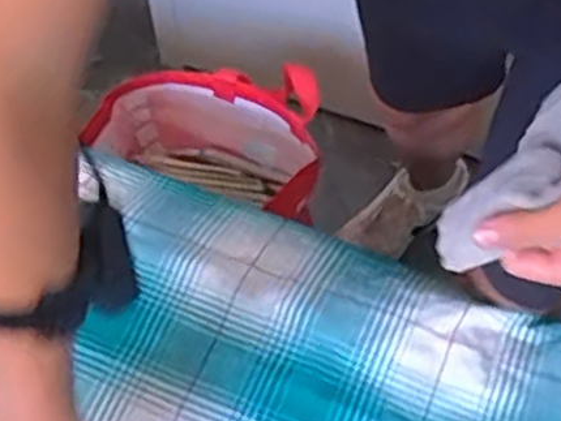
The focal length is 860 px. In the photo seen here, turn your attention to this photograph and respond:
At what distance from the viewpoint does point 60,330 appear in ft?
1.529

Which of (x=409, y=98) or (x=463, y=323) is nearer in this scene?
(x=463, y=323)

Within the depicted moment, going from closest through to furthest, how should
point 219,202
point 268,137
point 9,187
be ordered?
1. point 9,187
2. point 219,202
3. point 268,137

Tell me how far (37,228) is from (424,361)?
0.357 m

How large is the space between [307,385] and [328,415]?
2.8cm

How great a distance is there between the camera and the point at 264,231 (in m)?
0.750

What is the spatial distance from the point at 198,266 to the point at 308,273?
92 millimetres

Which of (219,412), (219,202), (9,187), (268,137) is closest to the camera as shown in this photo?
(9,187)

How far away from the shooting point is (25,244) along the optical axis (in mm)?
423

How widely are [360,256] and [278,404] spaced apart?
15.7cm

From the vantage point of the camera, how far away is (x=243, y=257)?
72.8cm

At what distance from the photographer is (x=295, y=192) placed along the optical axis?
2.977 ft

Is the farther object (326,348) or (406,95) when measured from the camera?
(406,95)

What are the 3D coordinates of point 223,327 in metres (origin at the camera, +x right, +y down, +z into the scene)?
(-0.045, 0.094, 0.699)

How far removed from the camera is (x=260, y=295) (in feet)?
2.325

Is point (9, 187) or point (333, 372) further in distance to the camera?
point (333, 372)

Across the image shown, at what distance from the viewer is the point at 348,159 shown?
4.263ft

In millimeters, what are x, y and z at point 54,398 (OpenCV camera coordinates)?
(-123, 103, 485)

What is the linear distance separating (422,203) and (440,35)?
48.9cm

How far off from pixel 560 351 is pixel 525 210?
0.863 feet

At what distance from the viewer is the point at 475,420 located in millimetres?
653

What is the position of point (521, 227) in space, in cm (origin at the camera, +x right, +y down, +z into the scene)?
(13.1, 0.9, 45.8)

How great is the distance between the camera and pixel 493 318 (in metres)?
0.696
